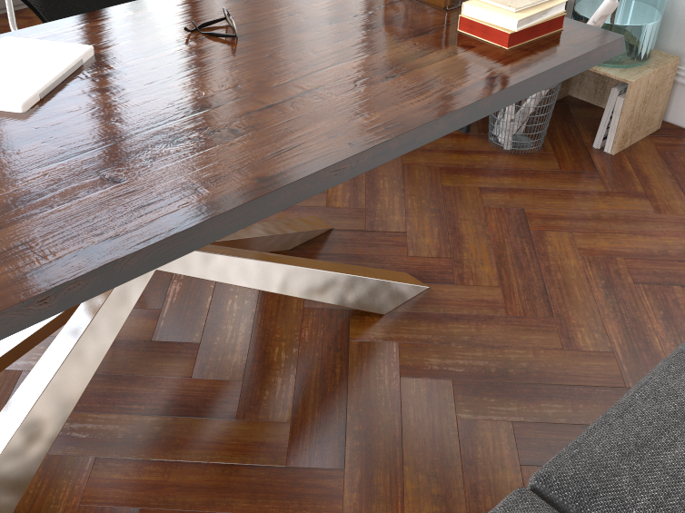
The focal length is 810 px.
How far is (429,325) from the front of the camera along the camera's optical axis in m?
2.25

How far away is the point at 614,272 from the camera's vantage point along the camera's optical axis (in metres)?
2.47

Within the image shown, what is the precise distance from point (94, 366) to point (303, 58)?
0.84m

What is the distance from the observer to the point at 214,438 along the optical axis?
1.90m

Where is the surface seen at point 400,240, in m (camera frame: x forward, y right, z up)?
(2.59, 0.18, 0.05)

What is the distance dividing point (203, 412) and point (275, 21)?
997mm

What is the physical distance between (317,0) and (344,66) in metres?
0.45

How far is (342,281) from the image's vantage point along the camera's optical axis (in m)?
2.21

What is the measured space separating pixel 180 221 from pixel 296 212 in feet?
4.65

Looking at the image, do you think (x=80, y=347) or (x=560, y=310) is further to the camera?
(x=560, y=310)

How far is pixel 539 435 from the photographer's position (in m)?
1.94

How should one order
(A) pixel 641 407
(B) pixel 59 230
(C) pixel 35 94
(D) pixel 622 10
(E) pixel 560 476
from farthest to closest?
(D) pixel 622 10
(C) pixel 35 94
(A) pixel 641 407
(E) pixel 560 476
(B) pixel 59 230

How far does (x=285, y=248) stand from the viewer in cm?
249

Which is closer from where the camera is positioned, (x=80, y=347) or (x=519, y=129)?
(x=80, y=347)

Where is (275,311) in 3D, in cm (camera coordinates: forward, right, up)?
(228, -19, -16)

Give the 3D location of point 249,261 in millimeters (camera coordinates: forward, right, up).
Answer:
(2035, -236, -12)

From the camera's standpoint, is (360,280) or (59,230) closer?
(59,230)

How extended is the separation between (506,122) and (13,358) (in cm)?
194

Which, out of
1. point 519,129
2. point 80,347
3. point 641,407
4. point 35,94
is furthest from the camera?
point 519,129

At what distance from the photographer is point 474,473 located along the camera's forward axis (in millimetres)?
1838

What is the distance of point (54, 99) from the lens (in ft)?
5.40

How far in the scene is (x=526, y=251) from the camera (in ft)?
8.38

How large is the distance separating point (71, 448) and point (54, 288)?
0.85 meters
